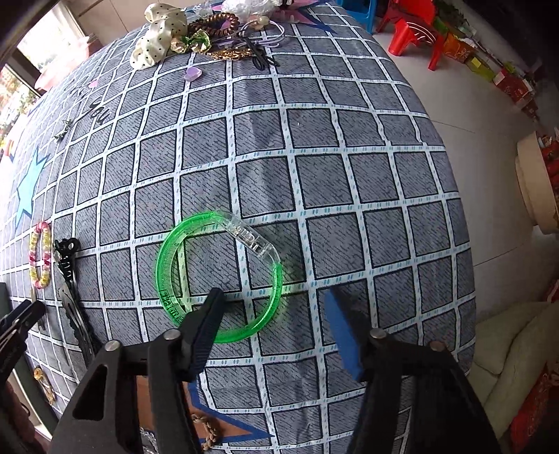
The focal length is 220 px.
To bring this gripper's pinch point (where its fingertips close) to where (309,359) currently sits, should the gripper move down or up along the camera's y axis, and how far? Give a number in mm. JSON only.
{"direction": "down", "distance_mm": 39}

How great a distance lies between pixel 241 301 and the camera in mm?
124

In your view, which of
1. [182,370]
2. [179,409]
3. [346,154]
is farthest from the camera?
[346,154]

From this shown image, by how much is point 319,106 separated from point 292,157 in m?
0.055

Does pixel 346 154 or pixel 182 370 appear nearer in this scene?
pixel 182 370

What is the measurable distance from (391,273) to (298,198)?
79 millimetres

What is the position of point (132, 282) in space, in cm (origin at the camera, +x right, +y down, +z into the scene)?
(-9.9, 3.1, 12.6)

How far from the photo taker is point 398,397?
4.2cm

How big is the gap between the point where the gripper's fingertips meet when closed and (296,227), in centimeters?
4.5

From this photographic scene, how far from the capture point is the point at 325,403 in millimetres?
113

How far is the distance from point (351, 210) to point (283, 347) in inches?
3.80

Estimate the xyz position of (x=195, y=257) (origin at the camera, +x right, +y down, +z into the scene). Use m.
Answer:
(-0.049, 0.012, 0.128)

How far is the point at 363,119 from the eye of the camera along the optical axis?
0.142 m

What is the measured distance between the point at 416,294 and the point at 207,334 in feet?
0.451

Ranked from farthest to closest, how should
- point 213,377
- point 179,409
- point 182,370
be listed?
point 213,377
point 182,370
point 179,409

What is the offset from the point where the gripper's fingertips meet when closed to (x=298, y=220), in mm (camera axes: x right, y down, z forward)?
(14, -48, 1)

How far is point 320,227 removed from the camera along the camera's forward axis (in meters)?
0.130

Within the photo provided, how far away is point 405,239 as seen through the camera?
0.130m

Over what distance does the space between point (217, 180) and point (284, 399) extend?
15.3 cm

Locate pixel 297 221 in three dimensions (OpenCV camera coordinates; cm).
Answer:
(1.4, -1.0, 13.0)

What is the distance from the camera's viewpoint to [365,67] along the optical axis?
5.95 inches

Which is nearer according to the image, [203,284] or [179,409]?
[179,409]

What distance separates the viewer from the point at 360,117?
14.2 cm

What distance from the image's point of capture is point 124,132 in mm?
141

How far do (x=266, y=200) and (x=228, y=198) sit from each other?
25 mm

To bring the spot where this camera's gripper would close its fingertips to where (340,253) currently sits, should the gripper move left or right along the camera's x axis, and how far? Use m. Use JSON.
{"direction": "right", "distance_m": 0.040}

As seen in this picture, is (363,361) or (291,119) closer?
(363,361)
